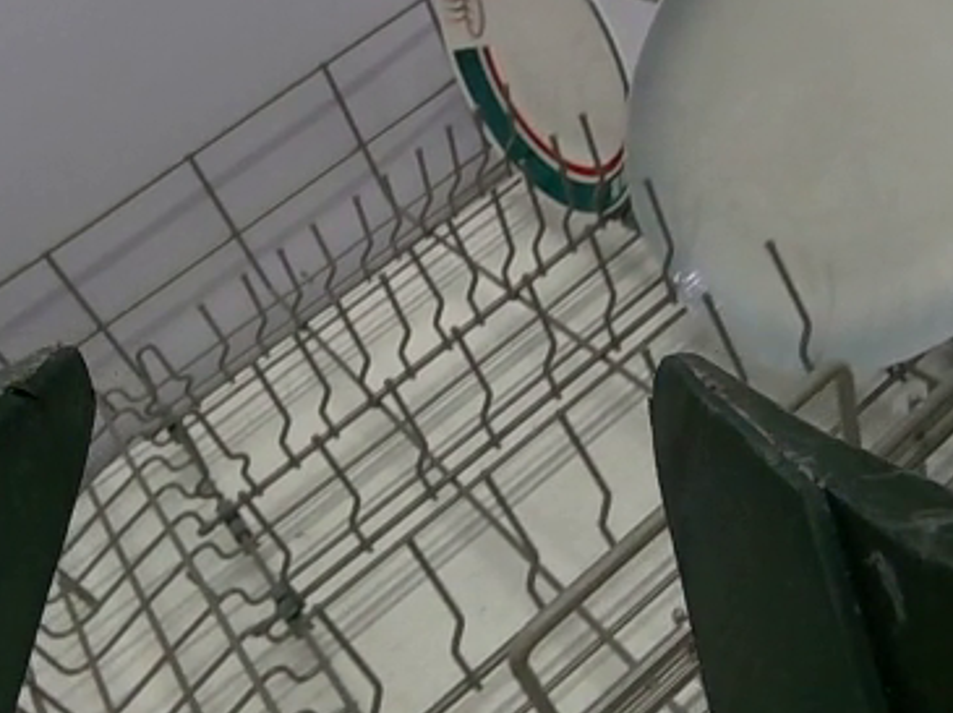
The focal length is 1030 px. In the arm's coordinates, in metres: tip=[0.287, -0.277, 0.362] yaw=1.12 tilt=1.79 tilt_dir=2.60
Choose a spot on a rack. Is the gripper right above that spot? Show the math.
Rack: at (361, 625)
Spot straight below the gripper: below the picture
Error right in the picture ≈ -0.149 m
Error up in the picture ≈ 0.201 m
Picture right, in the arm's axes = (cos(yaw), sin(yaw)) = (cos(1.12), sin(1.12)) = (0.436, 0.900)
Picture up, in the arm's axes = (-sin(yaw), cos(yaw)) = (-0.900, 0.436)
Move = error right × picture right + error up × picture up = -0.149 × (0.436, 0.900) + 0.201 × (-0.900, 0.436) = (-0.246, -0.046) m
New position = tip + move = (0.287, -0.277) + (-0.246, -0.046) = (0.041, -0.323) m
Distance to move = √((-0.246)² + (-0.046)²) = 0.250 m
Lined up (within 0.02 m)? 0.250 ≥ 0.02, so no
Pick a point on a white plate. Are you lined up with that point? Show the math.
White plate: at (896, 79)
Spot straight below the gripper: below the picture
Error right in the picture ≈ 0.155 m
Error up in the picture ≈ 0.251 m
Picture right, in the arm's axes = (cos(yaw), sin(yaw)) = (cos(1.12), sin(1.12)) = (0.436, 0.900)
Picture up, in the arm's axes = (-sin(yaw), cos(yaw)) = (-0.900, 0.436)
Move = error right × picture right + error up × picture up = 0.155 × (0.436, 0.900) + 0.251 × (-0.900, 0.436) = (-0.158, 0.249) m
New position = tip + move = (0.287, -0.277) + (-0.158, 0.249) = (0.129, -0.028) m
Distance to move = √((-0.158)² + 0.249²) = 0.295 m
Lined up (within 0.02 m)? 0.295 ≥ 0.02, so no
